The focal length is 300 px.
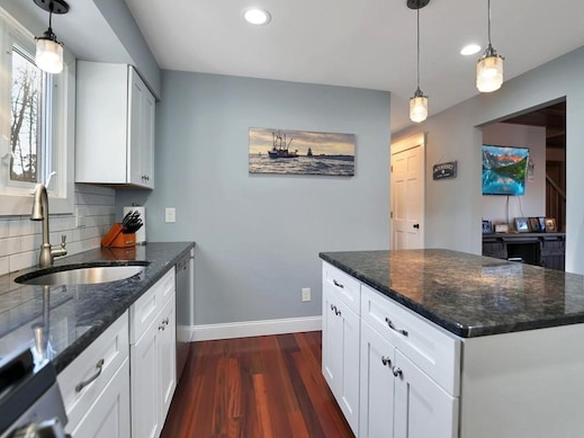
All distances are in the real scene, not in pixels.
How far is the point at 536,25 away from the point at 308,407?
2889 mm

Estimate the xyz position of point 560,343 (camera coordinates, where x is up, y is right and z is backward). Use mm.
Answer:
(-361, 780, -842)

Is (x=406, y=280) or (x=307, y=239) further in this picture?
(x=307, y=239)

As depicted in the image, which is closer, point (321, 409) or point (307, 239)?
point (321, 409)

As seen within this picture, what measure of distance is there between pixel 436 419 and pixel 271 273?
6.78 feet

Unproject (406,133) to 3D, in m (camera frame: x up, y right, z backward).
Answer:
(1.28, 1.72, -4.35)

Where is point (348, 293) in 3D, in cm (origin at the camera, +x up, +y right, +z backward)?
(-39, 30, -155)

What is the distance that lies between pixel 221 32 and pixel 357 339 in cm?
214

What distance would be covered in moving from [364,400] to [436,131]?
11.6 feet

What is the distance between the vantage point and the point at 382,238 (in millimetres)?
3032

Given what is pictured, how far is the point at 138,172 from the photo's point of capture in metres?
2.20

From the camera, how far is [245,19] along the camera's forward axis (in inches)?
75.1

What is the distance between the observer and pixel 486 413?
0.81 meters

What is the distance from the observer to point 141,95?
86.6 inches

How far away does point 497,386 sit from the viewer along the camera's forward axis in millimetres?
815

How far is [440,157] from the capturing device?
3739mm

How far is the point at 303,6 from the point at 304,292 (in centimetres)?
229

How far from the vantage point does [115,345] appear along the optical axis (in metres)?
0.98

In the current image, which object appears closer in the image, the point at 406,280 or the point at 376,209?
the point at 406,280

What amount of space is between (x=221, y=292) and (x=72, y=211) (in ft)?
4.33

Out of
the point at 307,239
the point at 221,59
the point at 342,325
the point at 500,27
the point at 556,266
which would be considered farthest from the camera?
the point at 556,266

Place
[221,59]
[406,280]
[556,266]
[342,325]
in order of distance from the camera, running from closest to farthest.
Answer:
[406,280] → [342,325] → [221,59] → [556,266]

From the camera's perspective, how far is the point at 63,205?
5.97 ft
